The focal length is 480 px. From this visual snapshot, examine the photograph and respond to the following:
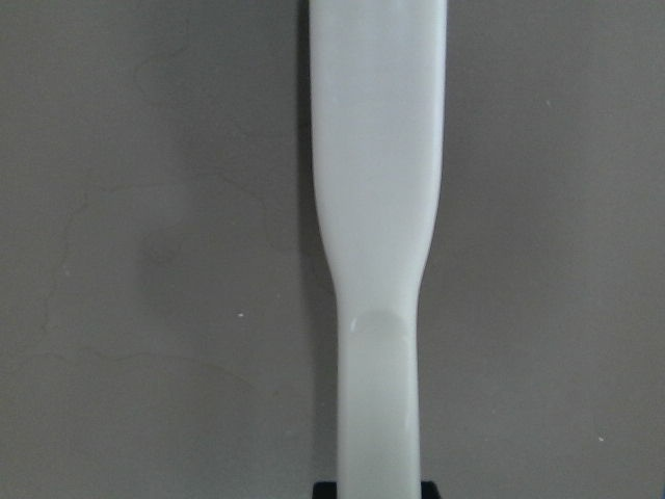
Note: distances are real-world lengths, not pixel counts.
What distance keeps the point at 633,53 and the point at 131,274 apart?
0.739 feet

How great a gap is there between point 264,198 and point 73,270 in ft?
0.273

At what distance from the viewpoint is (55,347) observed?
19.9 centimetres

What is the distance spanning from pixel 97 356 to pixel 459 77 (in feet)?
0.618

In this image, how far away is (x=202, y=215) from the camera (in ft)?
0.640

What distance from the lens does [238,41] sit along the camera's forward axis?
0.186 m

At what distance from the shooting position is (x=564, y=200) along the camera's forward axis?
204mm

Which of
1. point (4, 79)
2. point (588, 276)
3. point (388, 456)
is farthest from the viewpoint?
point (588, 276)

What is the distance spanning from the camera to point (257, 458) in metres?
0.212

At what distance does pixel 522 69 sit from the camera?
0.639 ft

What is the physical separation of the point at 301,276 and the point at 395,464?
8.1 cm

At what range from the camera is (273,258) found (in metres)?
0.199

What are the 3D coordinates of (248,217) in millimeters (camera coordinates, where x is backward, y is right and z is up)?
(-196, -35, 12)

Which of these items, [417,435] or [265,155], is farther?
[265,155]

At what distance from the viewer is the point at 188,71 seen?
7.35 inches

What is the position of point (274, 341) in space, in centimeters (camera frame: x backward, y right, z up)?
(-20.5, -2.5, -4.0)

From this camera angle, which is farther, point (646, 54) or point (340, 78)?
point (646, 54)

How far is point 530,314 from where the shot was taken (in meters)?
0.210

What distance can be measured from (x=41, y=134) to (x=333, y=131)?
11.5 cm

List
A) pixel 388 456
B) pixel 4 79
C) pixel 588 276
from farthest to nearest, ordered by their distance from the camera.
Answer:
pixel 588 276 > pixel 4 79 > pixel 388 456

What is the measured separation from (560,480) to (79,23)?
28.3 centimetres

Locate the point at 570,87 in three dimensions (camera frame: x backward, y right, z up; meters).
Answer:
(-0.197, 0.097, 0.066)

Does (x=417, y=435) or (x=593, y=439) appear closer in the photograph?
(x=417, y=435)
